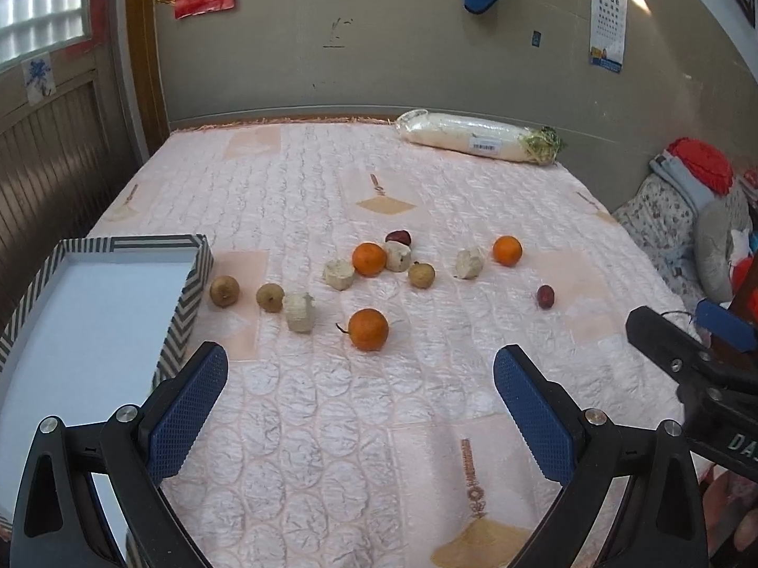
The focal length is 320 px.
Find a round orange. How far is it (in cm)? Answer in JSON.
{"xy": [368, 257], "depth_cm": 30.9}
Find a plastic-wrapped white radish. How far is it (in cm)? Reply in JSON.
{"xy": [447, 131], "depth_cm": 52.8}
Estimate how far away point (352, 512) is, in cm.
16.1
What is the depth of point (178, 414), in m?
0.071
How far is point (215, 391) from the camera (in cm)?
9.7
